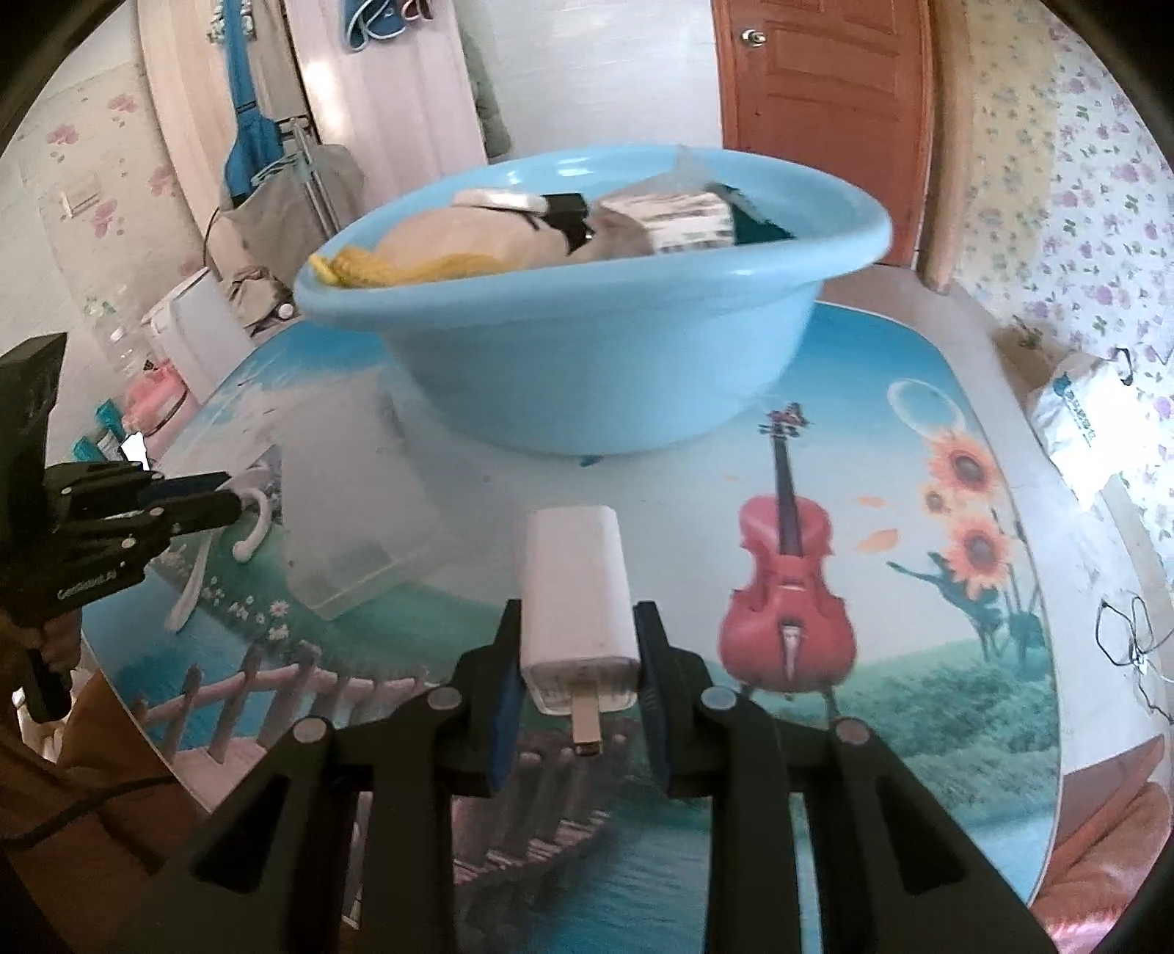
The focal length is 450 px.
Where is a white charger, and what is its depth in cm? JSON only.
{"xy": [580, 654], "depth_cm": 8.5}
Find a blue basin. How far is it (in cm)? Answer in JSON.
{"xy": [629, 356], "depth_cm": 11.8}
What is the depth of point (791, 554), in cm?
14.2
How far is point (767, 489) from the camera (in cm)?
16.1
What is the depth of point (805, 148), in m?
1.070
